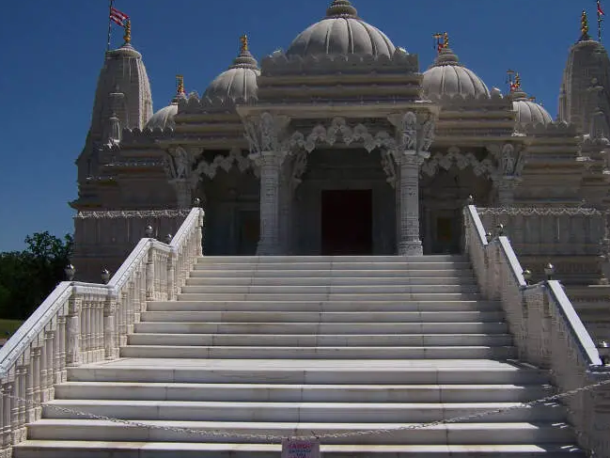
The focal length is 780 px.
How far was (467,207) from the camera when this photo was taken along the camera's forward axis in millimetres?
17766

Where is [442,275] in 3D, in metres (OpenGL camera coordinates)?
(2.86, -0.96, -16.17)

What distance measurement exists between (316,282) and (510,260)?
4194mm

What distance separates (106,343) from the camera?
41.4 feet

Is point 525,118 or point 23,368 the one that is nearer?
point 23,368

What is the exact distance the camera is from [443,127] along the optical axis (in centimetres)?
2351

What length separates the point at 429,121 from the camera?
21.0 m

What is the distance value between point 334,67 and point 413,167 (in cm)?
366

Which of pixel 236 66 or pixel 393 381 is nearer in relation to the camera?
pixel 393 381

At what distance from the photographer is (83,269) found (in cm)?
2013

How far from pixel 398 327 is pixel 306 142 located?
8880 millimetres

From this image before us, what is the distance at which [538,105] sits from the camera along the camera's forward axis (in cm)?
3337

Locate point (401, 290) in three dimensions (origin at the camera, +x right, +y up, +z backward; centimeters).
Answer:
(192, -121, -1537)

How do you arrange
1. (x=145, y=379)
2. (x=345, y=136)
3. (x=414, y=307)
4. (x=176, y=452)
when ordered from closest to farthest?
1. (x=176, y=452)
2. (x=145, y=379)
3. (x=414, y=307)
4. (x=345, y=136)

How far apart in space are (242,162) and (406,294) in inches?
392

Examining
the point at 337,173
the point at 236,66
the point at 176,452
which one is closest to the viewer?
the point at 176,452

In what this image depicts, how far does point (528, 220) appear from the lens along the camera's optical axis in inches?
724

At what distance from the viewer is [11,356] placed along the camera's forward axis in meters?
9.84

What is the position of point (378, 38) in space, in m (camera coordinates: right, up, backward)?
(2.32, 6.03, -24.54)

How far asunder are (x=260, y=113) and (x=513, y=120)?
8051mm

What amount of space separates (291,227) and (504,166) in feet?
22.1

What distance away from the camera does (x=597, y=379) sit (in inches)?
349

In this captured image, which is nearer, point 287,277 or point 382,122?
point 287,277
